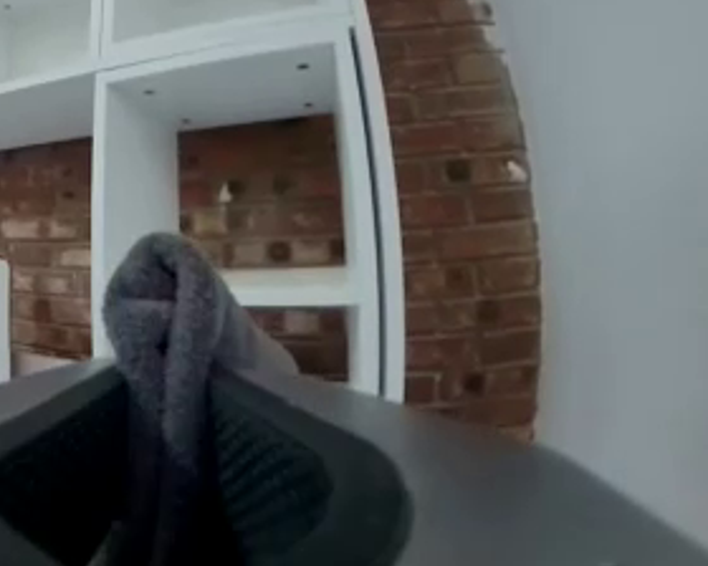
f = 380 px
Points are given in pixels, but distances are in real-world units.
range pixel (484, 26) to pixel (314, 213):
19.1 inches
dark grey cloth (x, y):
(178, 312)
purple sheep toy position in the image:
Not visible
